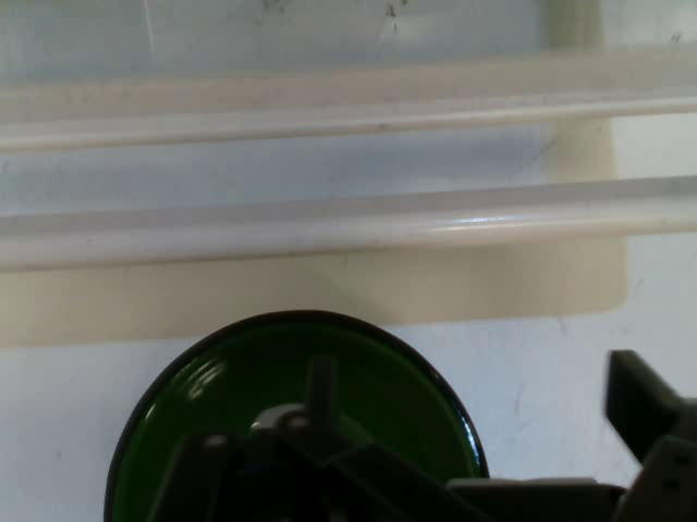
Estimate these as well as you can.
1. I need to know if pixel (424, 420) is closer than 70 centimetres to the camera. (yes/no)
Yes.
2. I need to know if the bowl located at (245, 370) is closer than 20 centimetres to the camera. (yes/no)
No.
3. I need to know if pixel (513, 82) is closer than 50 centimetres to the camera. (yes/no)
Yes.
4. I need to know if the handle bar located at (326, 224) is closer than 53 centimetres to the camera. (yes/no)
Yes.
